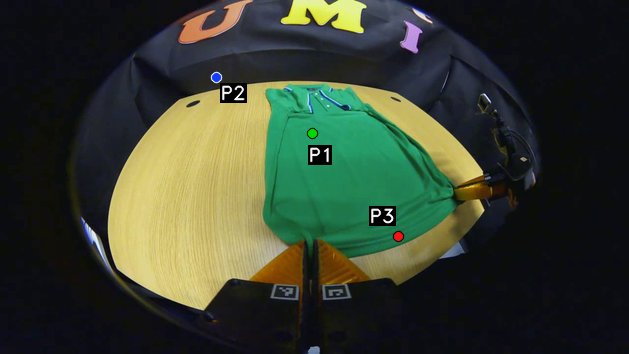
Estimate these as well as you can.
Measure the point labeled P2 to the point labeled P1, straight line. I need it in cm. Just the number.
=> 54.2
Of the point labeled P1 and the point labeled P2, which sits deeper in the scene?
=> point labeled P2
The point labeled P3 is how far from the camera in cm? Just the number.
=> 16.4
